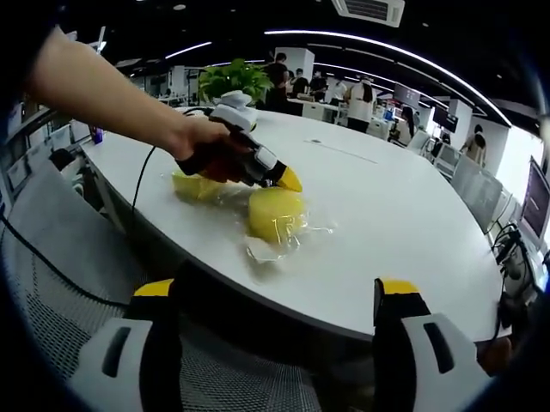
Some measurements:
Guess how far the point at (346,136) is from the lens.
Answer: about 32 inches
Between the point at (146,154) and the point at (324,216), which is further from where the shot was taken?
Answer: the point at (146,154)
Check: the point at (327,69) nearer than 340 inches to camera?
Answer: yes
Which one is less deep in the scene, the point at (430,191) or the point at (412,118)?
Answer: the point at (430,191)
How far does the point at (158,78) lie from the point of view of this shot?
Answer: about 167 inches
Not the pixel distance, the real one: how far is the point at (158,78) from the point at (146,154)?
Answer: about 268 inches
Please compute the straight-line distance between the point at (327,69) and the point at (430,191).
Answer: about 258 inches
